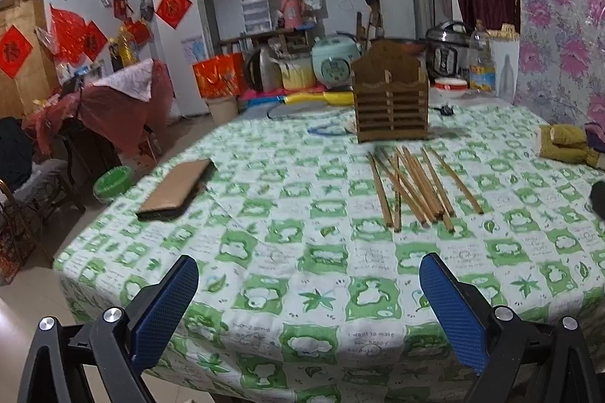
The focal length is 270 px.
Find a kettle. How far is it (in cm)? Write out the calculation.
Position in the image: (263, 75)
Edges: (244, 75), (277, 64)
Apparent size = √((277 − 244)² + (75 − 64)²) = 35 px
Real size ≈ 15.7 cm
Depth = focal length × real size / apparent size = 270 × 15.7 / 35 = 121.1 cm
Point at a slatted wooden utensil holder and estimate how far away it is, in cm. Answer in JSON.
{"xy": [389, 81], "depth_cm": 45.9}
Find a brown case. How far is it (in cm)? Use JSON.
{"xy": [184, 181], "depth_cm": 40.4}
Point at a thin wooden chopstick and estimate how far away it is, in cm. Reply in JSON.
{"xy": [465, 191], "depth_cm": 32.2}
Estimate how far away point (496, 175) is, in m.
0.344
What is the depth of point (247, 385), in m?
0.193
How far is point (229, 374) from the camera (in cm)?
19.6
